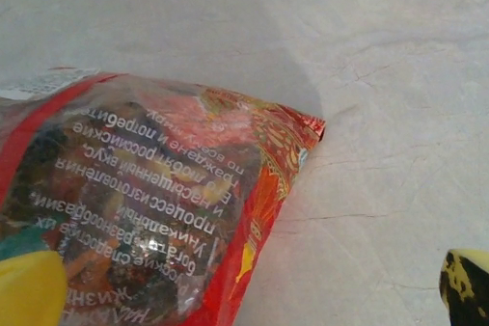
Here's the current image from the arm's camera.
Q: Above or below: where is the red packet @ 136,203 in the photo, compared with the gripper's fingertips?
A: Above.
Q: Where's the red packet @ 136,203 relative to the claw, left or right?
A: Left.
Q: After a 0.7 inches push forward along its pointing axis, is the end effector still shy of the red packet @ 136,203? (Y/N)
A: Y.
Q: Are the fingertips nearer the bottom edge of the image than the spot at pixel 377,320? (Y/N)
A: N.
